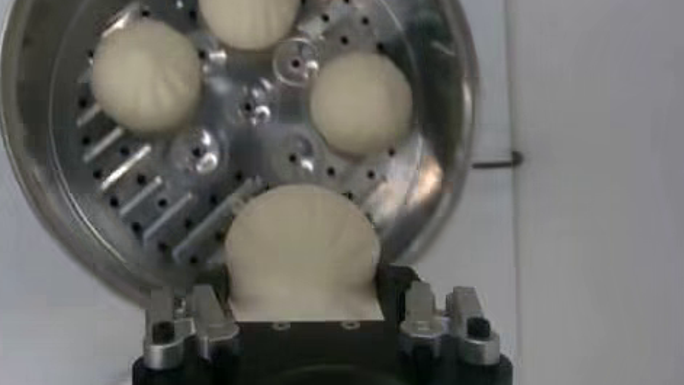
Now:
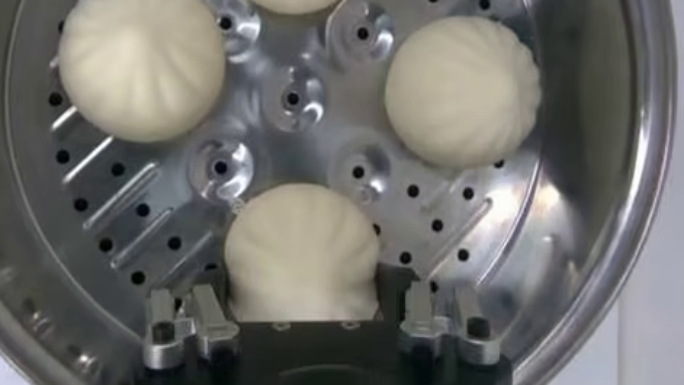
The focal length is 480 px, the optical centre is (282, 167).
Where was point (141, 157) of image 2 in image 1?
[141, 142]
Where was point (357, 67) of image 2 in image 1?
[292, 85]
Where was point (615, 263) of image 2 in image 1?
[447, 202]
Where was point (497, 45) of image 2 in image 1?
[377, 69]
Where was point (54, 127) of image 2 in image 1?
[82, 120]
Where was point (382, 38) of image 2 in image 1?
[310, 66]
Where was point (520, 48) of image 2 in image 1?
[394, 72]
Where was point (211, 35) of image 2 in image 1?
[193, 61]
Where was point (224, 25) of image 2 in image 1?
[201, 56]
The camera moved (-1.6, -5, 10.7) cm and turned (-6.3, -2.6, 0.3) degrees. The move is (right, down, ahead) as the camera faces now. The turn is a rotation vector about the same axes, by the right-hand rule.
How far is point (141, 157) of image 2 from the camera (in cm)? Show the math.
Same point in image 1: (141, 142)
Lens distortion: small
Corrected for the turn = (141, 142) rotated by (6.3, 2.6, -0.3) degrees = (163, 90)
Disparity in y = 90 - 157 = -67 px
Pixels from centre = 90 - 167 = -77 px
Depth = (focal length * move down - pixels from centre * move ahead) / disparity = (480 * (-5) - (-77) * 10.7) / (-67) = (-2400 - (-823.9)) / (-67) = -1576.1 / (-67) = 23.5 cm
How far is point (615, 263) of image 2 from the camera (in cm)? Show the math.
Same point in image 1: (447, 202)
Lens distortion: small
Corrected for the turn = (447, 202) rotated by (6.3, 2.6, -0.3) degrees = (471, 148)
Disparity in x = 471 - 615 = -144 px
Pixels from centre = 471 - 282 = 189 px
Depth = (focal length * move right - pixels from centre * move ahead) / disparity = (480 * (-1.6) - 189 * 10.7) / (-144) = (-768 - 2022.3) / (-144) = -2790.3 / (-144) = 19.4 cm
